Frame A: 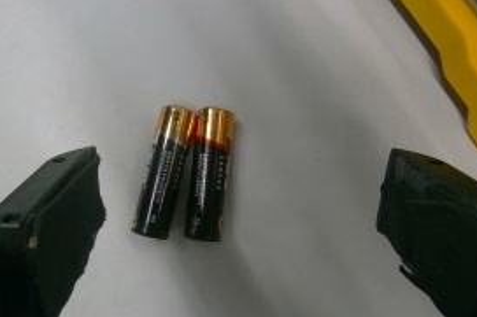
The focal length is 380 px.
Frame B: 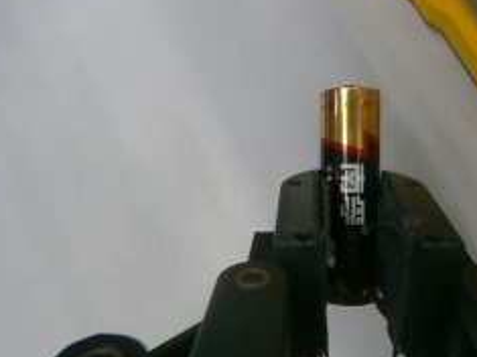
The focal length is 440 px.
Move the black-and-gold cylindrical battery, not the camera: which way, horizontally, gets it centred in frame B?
left
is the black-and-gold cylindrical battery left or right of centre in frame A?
left
